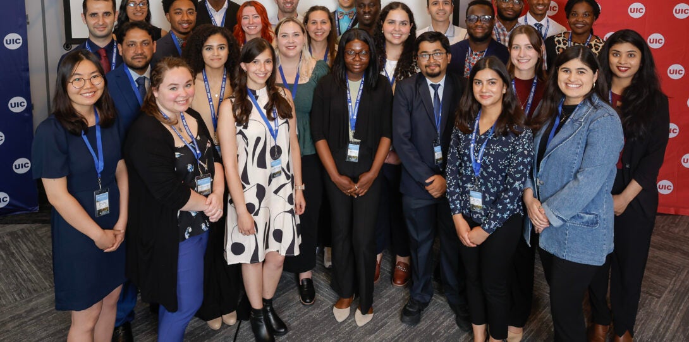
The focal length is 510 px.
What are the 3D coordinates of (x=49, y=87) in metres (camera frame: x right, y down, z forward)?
(-3.01, -0.85, 5.18)

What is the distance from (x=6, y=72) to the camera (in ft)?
15.2

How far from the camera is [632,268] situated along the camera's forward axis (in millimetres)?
2725

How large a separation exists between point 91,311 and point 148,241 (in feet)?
1.42

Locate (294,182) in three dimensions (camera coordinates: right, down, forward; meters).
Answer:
(-0.29, 0.07, 3.00)

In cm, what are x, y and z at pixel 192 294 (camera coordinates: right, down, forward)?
(-73, 60, 245)

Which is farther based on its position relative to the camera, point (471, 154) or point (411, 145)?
point (411, 145)

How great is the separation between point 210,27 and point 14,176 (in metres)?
3.16

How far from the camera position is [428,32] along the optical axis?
294cm

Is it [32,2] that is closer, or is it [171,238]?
[171,238]

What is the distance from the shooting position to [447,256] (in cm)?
305

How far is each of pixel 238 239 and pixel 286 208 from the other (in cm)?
31

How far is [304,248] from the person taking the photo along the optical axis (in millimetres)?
3377

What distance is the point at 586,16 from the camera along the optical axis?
3.80 meters

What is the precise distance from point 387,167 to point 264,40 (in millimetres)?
1253

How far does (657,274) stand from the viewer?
3.79 metres

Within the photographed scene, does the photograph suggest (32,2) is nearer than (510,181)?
No

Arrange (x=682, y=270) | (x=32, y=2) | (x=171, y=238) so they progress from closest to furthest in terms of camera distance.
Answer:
(x=171, y=238)
(x=682, y=270)
(x=32, y=2)

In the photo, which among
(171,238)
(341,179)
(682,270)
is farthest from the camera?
(682,270)

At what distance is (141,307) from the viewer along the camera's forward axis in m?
3.32

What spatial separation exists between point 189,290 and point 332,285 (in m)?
1.09

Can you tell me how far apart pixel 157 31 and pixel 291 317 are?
248cm

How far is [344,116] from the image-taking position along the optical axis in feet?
9.78
